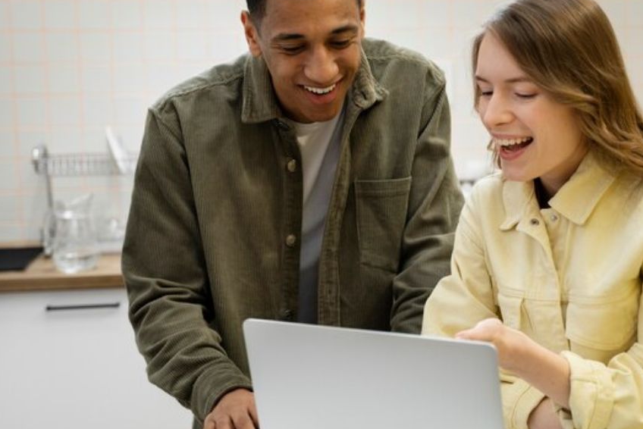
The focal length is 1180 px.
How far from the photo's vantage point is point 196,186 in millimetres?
1874

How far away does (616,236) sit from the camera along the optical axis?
1415mm

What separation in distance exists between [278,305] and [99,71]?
190cm

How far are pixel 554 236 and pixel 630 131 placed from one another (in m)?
0.16

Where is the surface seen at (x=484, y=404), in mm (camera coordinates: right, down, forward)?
(162, 189, 1159)

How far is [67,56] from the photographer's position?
3.64 metres

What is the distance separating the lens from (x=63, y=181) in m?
3.66

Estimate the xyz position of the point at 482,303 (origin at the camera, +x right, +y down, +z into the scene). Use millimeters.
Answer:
(216, 119, 1568)

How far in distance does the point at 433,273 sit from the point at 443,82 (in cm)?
34

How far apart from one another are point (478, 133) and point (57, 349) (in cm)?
148

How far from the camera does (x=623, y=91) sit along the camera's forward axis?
1.46 meters

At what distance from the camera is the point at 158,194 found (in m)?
1.89

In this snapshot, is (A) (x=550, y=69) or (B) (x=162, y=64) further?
(B) (x=162, y=64)

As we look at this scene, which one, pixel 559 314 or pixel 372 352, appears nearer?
pixel 372 352

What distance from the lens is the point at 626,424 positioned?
1.34m

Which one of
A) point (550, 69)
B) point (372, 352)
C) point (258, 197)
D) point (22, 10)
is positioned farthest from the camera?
point (22, 10)

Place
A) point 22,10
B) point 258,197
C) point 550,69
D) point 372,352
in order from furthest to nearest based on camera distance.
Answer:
point 22,10 > point 258,197 > point 550,69 > point 372,352

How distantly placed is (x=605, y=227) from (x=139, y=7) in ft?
8.10

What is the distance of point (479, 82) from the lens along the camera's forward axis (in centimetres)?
149

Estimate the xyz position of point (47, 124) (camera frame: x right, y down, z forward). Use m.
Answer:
(-0.84, -0.27, 3.65)

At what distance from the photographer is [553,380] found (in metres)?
1.32

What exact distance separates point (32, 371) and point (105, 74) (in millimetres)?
964
